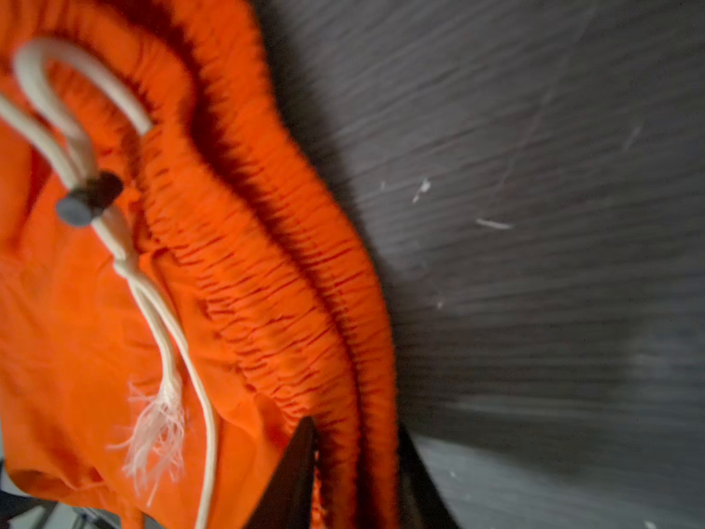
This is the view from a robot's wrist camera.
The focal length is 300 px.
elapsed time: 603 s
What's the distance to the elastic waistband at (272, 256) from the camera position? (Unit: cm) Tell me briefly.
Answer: Roughly 8.6 centimeters.
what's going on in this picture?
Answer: a bright orange garment with a gathered elastic edge and a cream drawstring lies on a dark, scuffed surface, with dark gripper tips at the bottom edge.
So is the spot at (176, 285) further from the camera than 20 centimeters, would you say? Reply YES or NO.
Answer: NO
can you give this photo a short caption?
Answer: orange drawstring garment on a dark surface
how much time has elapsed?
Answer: 603 seconds have elapsed.
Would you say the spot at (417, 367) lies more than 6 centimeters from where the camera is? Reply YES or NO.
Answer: YES
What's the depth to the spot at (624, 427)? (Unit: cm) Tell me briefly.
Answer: Roughly 6.6 centimeters from the viewpoint.
